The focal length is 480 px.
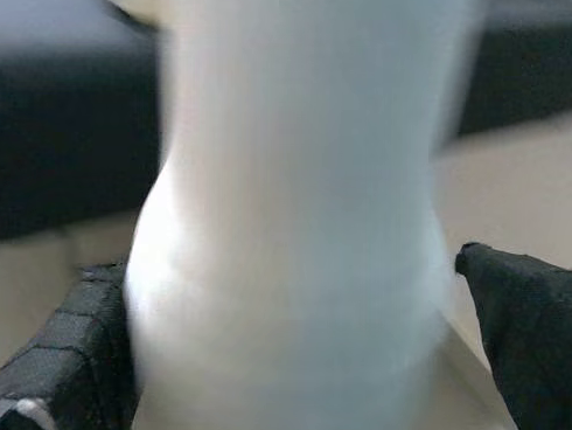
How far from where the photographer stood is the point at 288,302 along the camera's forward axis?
2.45 inches

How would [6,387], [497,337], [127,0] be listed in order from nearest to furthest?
[6,387] < [497,337] < [127,0]

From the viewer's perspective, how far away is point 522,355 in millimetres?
77

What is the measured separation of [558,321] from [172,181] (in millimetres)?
60

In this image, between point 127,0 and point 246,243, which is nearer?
point 246,243

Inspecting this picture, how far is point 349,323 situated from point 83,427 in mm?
39

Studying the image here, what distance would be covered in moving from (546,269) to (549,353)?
0.016 m

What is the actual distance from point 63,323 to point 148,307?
0.040 ft

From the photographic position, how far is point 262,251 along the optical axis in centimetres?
6.1

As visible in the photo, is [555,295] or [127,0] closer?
[555,295]

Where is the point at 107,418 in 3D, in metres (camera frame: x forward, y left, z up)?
(0.069, 0.026, -0.030)

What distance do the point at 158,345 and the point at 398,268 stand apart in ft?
0.124

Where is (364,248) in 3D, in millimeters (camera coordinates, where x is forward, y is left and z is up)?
(63, -10, -4)

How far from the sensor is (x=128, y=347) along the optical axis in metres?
0.073

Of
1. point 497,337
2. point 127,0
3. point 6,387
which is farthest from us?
point 127,0

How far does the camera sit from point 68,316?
69mm

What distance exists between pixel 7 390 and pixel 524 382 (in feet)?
0.248

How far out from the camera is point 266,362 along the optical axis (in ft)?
0.214

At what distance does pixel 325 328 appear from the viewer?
0.064m

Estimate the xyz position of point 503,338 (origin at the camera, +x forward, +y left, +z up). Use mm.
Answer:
(81, -37, -21)

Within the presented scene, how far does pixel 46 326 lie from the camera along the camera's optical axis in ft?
0.224

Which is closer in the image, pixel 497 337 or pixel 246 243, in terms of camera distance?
pixel 246 243

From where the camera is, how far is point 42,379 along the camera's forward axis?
2.37 inches
